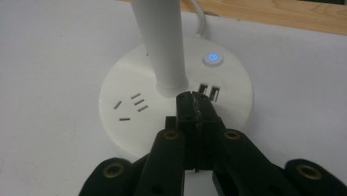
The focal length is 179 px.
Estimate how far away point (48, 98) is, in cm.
17.9
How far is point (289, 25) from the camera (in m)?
0.227
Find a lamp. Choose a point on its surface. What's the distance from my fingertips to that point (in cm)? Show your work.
Where the fingertips would meet: at (187, 108), depth ≈ 11.2 cm
Lamp: at (176, 82), depth ≈ 11.5 cm
Ahead = object depth − fingertip depth = 11.5 − 11.2 = 0.3 cm
Right of the fingertips ≈ -0.7 cm
Down from the fingertips ≈ -1.7 cm
Total distance = √(ahead² + right² + down²) = √(0.3² + (-0.7)² + (-1.7)²) = 1.9 cm
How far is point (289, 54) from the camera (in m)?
0.179
